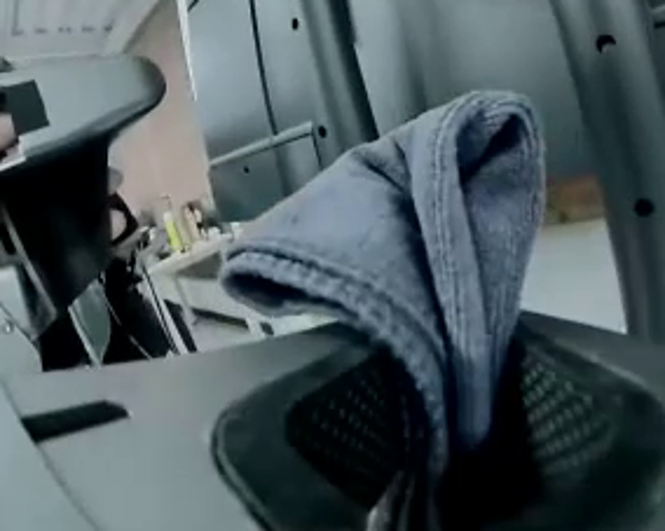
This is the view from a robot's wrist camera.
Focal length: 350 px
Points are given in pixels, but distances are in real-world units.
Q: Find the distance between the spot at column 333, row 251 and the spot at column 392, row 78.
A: 27.9 centimetres.
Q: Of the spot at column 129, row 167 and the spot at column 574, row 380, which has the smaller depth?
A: The spot at column 574, row 380.
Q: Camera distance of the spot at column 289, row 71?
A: 45.1 centimetres.
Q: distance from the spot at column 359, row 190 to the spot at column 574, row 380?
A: 7.4 centimetres.
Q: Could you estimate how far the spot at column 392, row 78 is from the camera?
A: 30.6 centimetres.
